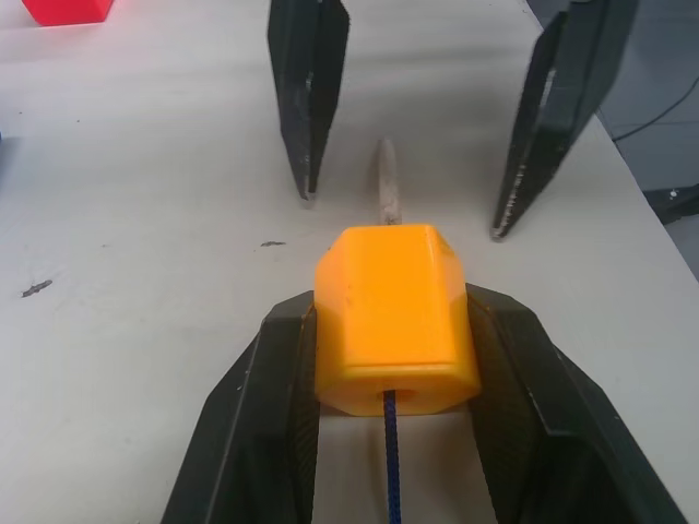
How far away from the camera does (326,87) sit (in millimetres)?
110

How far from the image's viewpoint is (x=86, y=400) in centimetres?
9.5

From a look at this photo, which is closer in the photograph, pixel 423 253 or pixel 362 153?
pixel 423 253

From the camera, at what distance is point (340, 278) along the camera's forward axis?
0.08 meters

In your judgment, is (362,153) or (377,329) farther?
(362,153)

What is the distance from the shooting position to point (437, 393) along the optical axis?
3.07 inches

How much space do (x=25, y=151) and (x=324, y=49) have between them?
0.11m

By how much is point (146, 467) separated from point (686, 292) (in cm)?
12.8

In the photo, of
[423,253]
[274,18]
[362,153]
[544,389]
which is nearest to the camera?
[544,389]

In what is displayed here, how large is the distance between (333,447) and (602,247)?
0.08m

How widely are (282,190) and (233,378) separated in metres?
0.07

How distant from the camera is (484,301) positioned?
82 millimetres

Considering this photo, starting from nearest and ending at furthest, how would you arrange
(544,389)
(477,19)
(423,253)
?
(544,389) < (423,253) < (477,19)

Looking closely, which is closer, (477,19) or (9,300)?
(9,300)

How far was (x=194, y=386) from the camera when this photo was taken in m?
0.10

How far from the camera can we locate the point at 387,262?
0.08 m

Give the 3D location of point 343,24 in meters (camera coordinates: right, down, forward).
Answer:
(-0.001, -0.061, 0.111)

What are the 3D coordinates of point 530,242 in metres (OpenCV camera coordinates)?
(0.047, -0.005, 0.111)

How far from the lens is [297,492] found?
0.208ft

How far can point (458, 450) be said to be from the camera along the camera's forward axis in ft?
0.28

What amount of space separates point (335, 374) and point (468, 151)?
3.32 inches

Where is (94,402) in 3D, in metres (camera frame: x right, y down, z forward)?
(-0.057, 0.032, 0.095)
